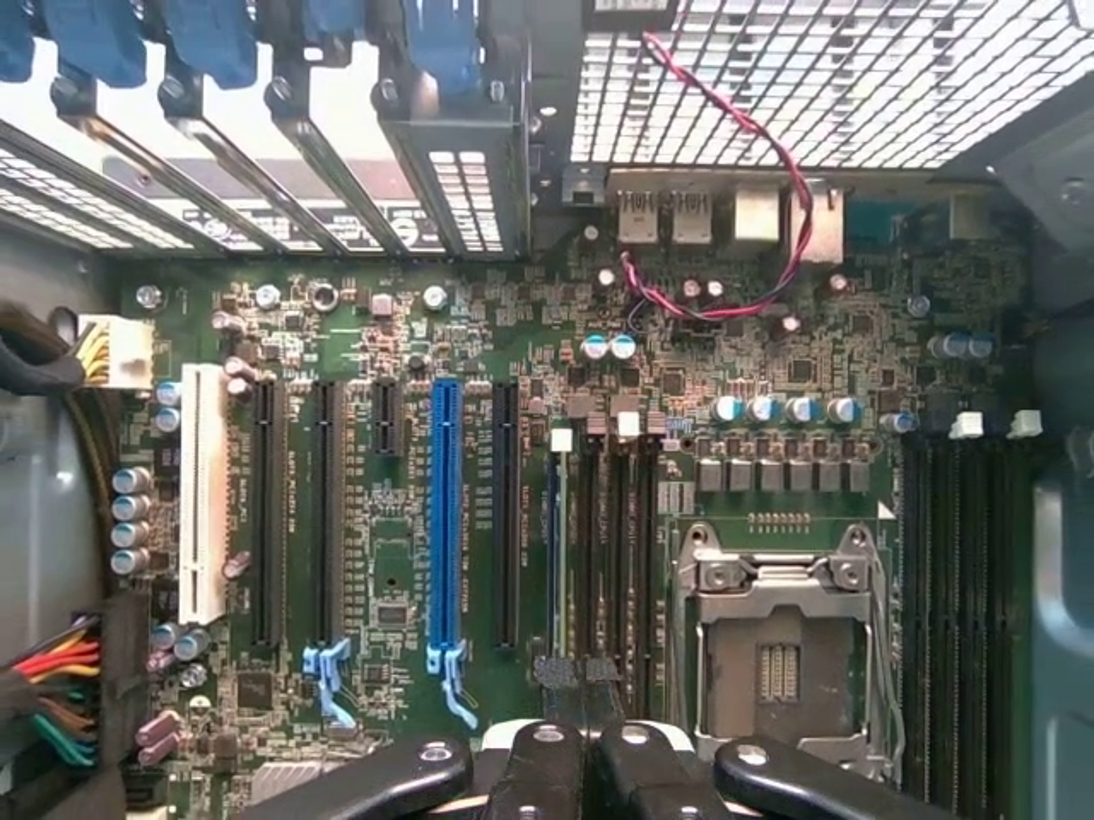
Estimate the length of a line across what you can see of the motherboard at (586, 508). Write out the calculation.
Physical size ≈ 27.7 cm
Edges: (116, 533), (910, 491)
Size in the image = √((910 - 116)² + (533 - 491)²) = 795 px
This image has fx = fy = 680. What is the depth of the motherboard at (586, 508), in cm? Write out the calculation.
Distance from the camera = focal length × physical size / size in the image = 680 × 27.7 / 795 = 23.7 cm
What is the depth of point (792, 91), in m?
0.155
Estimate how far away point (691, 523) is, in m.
0.238
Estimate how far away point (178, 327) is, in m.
0.236
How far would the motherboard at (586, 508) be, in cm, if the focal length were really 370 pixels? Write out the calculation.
Distance from the camera = focal length × physical size / size in the image = 370 × 27.7 / 795 = 12.9 cm
